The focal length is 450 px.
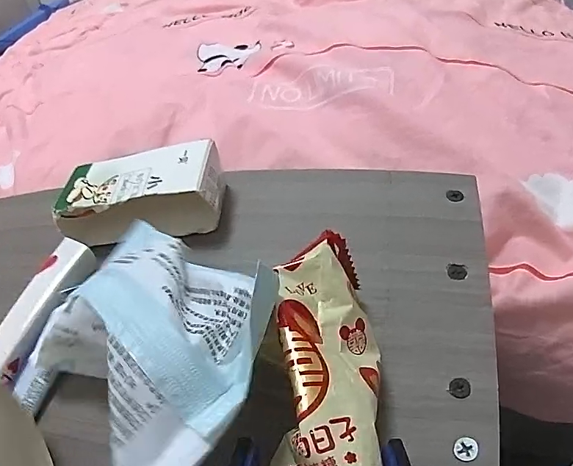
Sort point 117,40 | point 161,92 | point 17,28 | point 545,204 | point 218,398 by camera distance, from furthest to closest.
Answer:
point 17,28 → point 117,40 → point 161,92 → point 545,204 → point 218,398

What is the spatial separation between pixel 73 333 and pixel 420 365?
123mm

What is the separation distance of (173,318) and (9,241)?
194mm

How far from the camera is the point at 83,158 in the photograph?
413mm

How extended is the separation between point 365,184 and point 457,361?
0.101 m

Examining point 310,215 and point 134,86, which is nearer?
point 310,215

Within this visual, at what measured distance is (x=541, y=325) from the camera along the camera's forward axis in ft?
0.895

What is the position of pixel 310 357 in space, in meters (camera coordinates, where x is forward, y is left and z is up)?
(0.121, -0.007, -0.034)

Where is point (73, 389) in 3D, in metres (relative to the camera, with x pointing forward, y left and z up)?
(0.162, 0.089, -0.059)

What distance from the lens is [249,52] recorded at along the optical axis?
0.532 metres

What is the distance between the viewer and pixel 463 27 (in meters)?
0.510

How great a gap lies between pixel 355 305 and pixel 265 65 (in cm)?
41.1

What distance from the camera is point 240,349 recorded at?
0.370 feet

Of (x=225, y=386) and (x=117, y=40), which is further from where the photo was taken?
(x=117, y=40)

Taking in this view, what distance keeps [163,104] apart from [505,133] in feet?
1.120

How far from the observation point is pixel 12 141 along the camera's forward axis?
0.519 metres

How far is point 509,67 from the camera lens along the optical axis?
419 millimetres

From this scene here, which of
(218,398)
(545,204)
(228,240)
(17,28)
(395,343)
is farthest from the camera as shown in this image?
(17,28)

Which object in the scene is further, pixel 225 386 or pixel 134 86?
pixel 134 86

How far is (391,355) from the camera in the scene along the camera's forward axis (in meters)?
0.151

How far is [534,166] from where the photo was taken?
12.78 inches

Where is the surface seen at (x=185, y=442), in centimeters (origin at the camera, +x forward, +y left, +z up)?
(9.8, 2.5, -4.9)

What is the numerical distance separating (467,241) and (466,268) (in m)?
0.015
